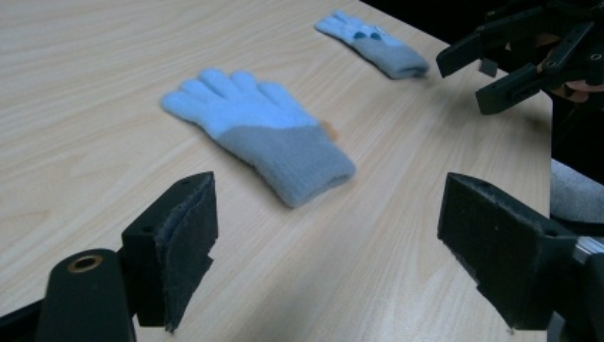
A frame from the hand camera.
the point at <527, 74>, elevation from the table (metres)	0.07
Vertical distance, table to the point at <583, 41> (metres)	0.09
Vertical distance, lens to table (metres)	0.14
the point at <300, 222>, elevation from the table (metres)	0.00
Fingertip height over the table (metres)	0.06
